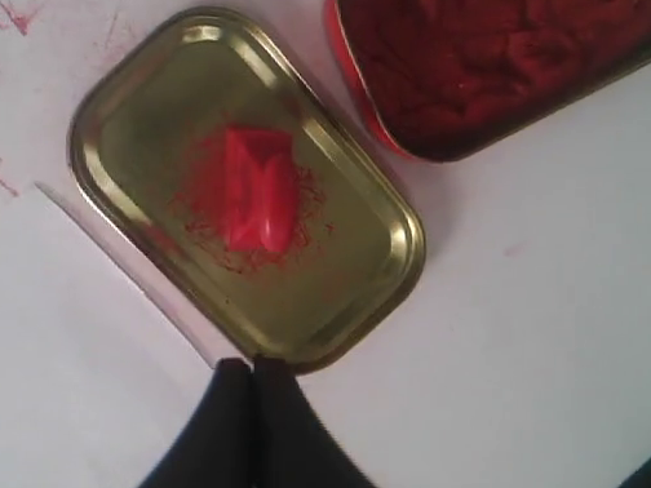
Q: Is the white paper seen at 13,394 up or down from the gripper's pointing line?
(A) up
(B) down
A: B
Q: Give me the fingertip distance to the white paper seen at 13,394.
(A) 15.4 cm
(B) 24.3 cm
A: A
